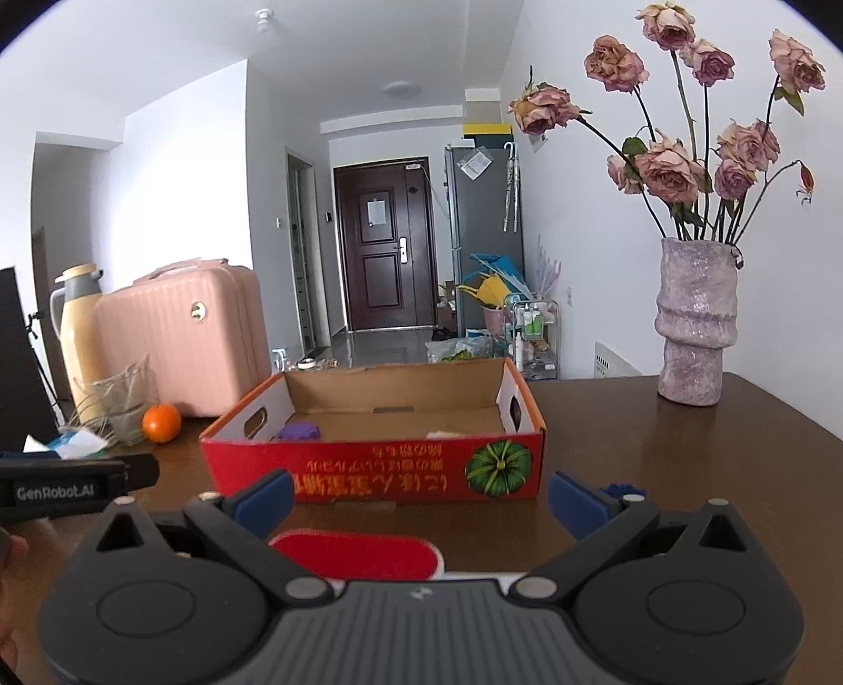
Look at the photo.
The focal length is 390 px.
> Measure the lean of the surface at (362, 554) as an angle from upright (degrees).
87
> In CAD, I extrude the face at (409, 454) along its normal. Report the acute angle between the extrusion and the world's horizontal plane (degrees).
4
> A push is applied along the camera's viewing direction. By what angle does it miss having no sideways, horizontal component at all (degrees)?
77
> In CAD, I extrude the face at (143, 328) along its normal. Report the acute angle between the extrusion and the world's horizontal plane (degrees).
2
